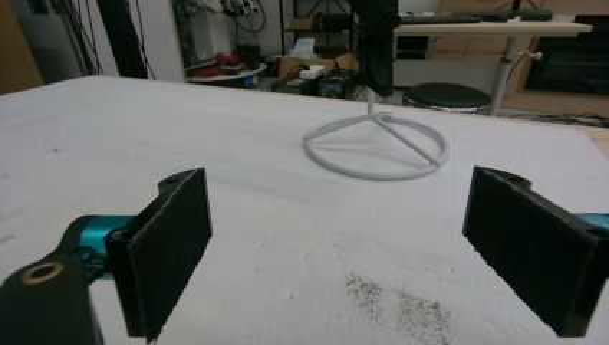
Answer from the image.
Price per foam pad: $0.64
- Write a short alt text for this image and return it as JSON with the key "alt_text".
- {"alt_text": "Open gripper with black pads over a white table, facing a round wire stand with a black item on it"}
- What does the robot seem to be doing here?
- Possibly reaching for the item on the stand
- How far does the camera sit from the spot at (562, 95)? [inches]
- around 87 inches
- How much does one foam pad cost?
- $0.64
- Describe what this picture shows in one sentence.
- Two black gripper pads face each other above a scuffed white table, with a white ring-shaped stand holding something black further back and a cluttered workspace behind it.
